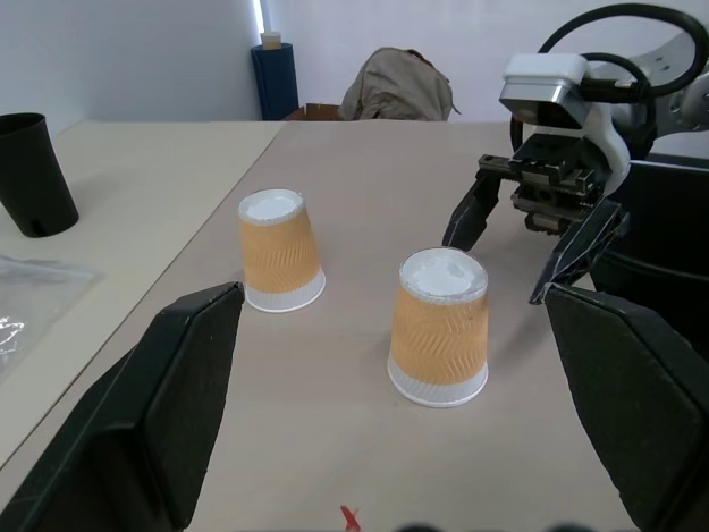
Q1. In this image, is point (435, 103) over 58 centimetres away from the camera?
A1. Yes

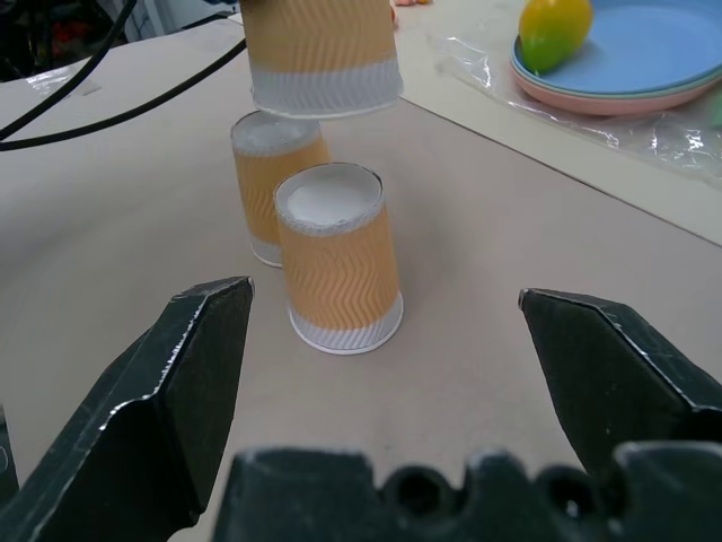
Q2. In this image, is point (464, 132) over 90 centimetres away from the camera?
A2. No

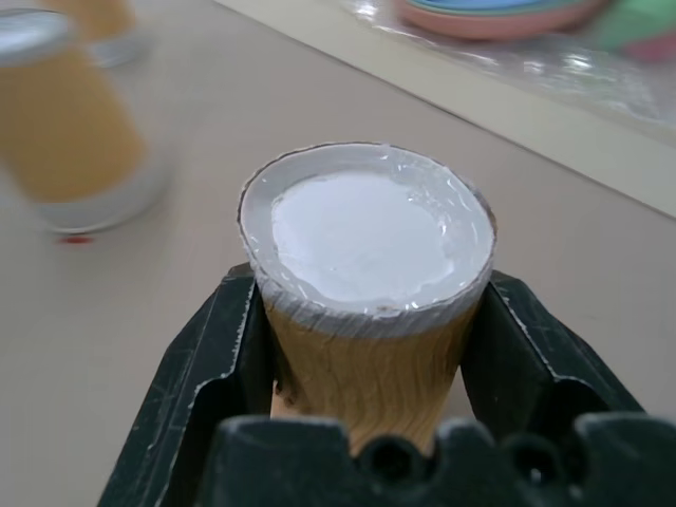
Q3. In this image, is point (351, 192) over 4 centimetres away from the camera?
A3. Yes

